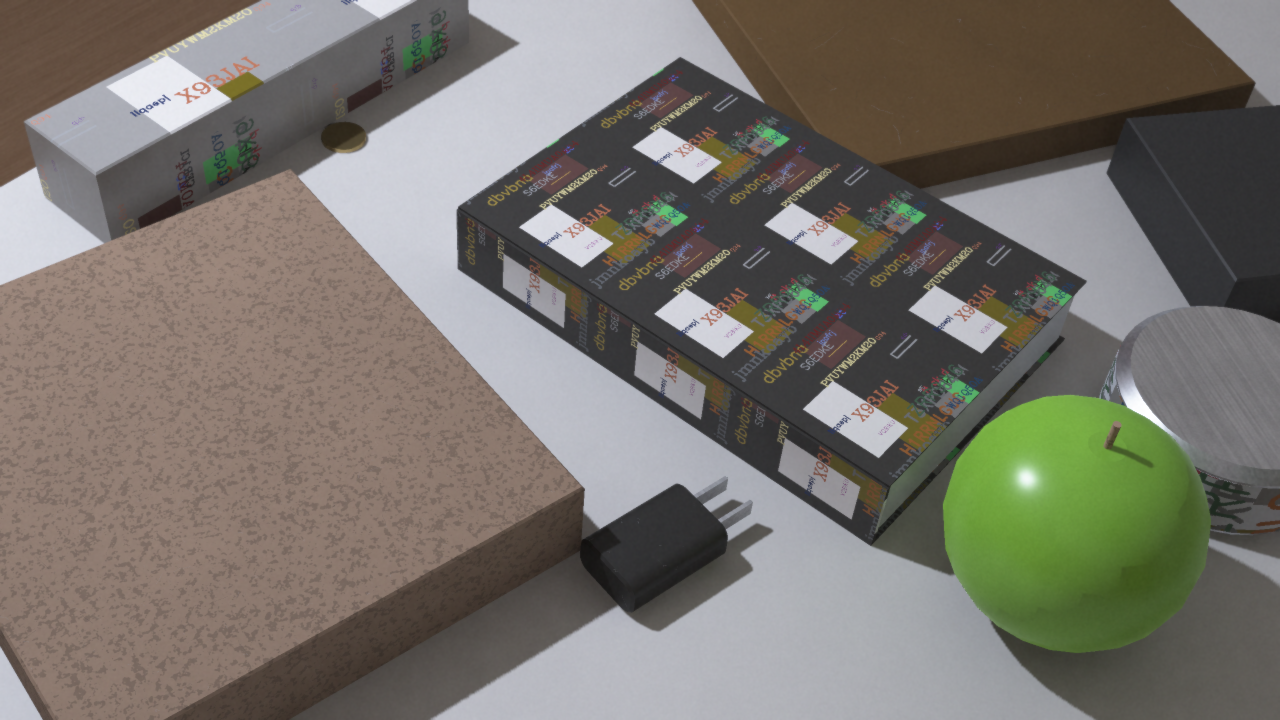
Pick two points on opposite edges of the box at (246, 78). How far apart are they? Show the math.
Real span ≈ 5.8 cm
Edge pixels: (218, 22), (283, 150)
Span in the image = √((283 − 218)² + (150 − 22)²) = 144 px
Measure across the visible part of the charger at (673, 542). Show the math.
Real span ≈ 2.8 cm
Edge pixels: (647, 501), (692, 572)
Span in the image = √((692 − 647)² + (572 − 501)²) = 84 px
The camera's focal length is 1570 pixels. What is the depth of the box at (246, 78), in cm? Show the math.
Distance from the camera = focal length × real span / span in the image = 1570 × 5.8 / 144 = 63.2 cm
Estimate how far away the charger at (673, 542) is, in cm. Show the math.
Distance from the camera = focal length × real span / span in the image = 1570 × 2.8 / 84 = 52.3 cm
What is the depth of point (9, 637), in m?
0.447
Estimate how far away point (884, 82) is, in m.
0.680
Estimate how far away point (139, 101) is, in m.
0.608
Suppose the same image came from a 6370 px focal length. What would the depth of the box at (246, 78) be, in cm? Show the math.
Distance from the camera = focal length × real span / span in the image = 6370 × 5.8 / 144 = 256.6 cm
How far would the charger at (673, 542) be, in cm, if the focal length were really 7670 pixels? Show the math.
Distance from the camera = focal length × real span / span in the image = 7670 × 2.8 / 84 = 255.7 cm
